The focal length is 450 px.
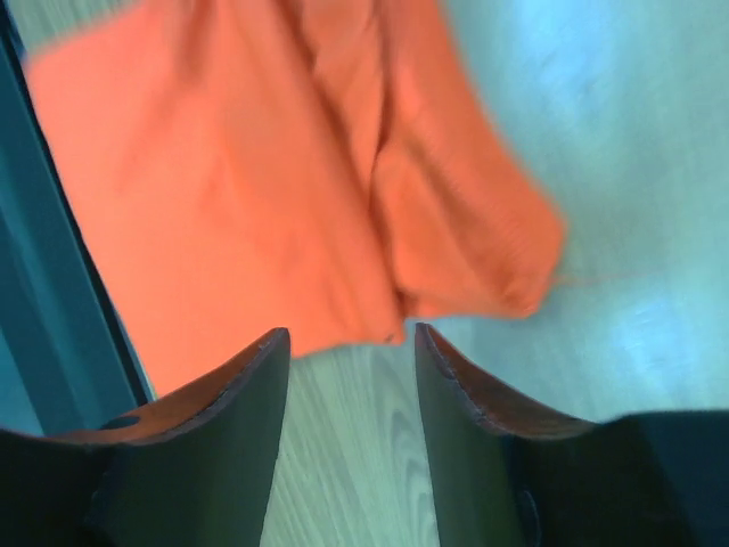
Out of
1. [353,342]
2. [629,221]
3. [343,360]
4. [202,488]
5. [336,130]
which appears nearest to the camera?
[202,488]

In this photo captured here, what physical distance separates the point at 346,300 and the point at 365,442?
9.3 centimetres

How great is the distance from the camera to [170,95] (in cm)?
22.6

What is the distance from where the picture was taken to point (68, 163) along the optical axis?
0.818ft

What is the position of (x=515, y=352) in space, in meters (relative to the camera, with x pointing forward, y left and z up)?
(0.216, -0.071, -0.036)

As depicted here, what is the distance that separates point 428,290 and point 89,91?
0.682 feet

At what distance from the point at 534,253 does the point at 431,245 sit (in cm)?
4.6

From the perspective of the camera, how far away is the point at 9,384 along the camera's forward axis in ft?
1.28

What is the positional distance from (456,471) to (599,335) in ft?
0.48

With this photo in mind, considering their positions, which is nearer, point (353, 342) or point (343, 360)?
point (353, 342)

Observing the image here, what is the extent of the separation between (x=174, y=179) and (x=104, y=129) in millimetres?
50

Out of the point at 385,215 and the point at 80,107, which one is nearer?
the point at 385,215

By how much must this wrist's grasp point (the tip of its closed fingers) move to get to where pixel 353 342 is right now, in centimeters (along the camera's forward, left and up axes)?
(8.1, 0.1, -1.4)

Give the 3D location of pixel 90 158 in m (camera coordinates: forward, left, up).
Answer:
(0.244, 0.151, 0.064)

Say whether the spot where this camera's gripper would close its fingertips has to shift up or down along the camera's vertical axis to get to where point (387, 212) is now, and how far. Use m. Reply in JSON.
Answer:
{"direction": "up", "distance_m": 0.049}

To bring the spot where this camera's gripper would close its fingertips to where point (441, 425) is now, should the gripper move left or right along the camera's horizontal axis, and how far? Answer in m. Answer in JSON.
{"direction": "right", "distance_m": 0.021}

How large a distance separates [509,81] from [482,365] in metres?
0.13

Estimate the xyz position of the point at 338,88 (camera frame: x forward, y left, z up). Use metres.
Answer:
(0.204, 0.013, 0.086)

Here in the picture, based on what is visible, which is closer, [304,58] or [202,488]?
[202,488]

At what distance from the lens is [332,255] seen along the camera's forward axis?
8.73 inches

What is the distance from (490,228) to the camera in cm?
20.3

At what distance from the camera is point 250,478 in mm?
98

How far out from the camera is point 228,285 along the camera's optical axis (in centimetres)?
24.4

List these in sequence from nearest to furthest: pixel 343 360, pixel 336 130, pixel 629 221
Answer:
1. pixel 629 221
2. pixel 336 130
3. pixel 343 360

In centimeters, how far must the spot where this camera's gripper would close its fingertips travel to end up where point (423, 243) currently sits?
7.6

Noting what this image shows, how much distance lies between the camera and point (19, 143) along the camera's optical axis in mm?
320

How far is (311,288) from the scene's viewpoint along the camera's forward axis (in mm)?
233
